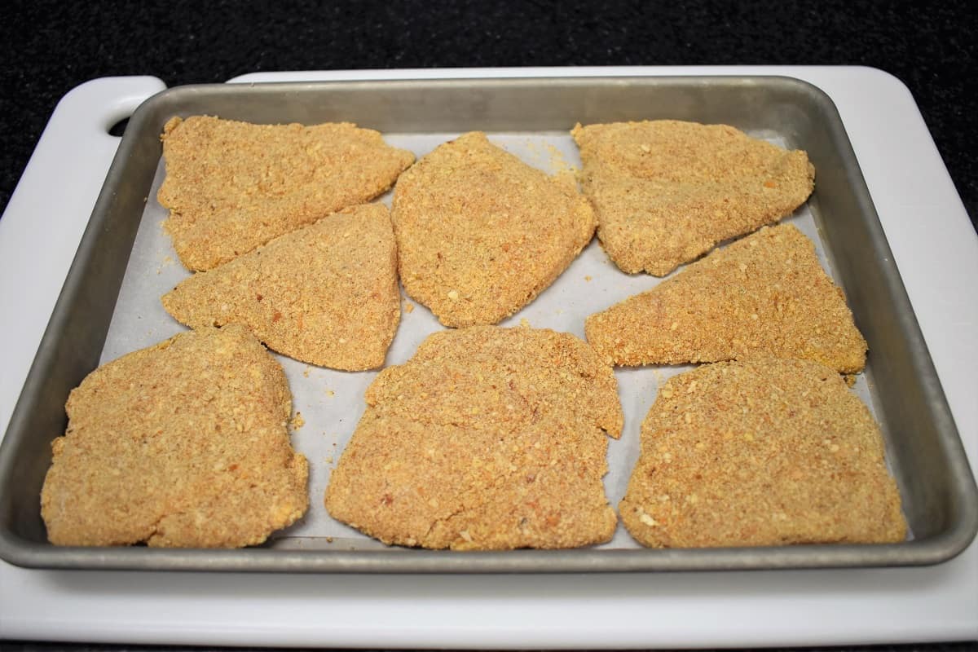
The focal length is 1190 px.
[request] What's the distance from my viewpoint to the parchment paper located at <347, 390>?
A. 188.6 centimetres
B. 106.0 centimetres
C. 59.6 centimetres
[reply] C. 59.6 centimetres
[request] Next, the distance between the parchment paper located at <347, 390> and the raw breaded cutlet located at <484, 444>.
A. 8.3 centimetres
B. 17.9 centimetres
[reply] A. 8.3 centimetres
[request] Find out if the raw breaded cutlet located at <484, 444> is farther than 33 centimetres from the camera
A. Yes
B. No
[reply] A. Yes
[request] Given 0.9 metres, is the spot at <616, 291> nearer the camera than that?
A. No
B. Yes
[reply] B. Yes
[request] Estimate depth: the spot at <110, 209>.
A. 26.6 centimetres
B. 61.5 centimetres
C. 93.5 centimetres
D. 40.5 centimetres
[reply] B. 61.5 centimetres
